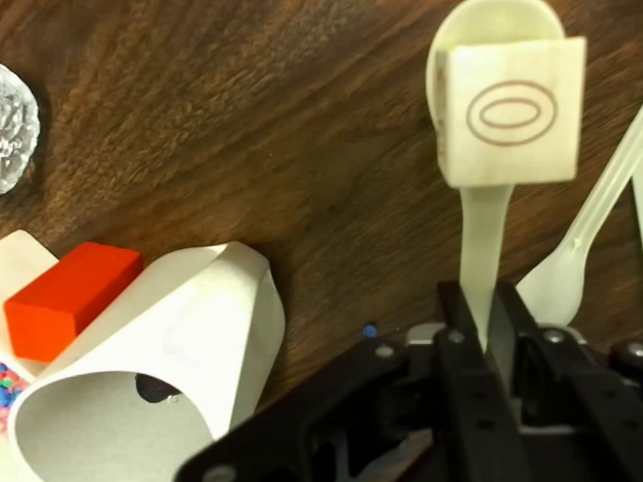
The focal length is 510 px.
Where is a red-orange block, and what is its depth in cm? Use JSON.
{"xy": [73, 298], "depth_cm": 22.0}
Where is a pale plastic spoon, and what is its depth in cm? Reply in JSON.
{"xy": [482, 239], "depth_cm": 16.1}
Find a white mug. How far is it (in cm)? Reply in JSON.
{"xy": [182, 311], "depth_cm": 17.5}
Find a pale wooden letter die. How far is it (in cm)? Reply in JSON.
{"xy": [513, 114], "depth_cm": 12.5}
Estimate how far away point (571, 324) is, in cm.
26.9
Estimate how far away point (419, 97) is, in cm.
22.0
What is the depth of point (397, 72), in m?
0.216
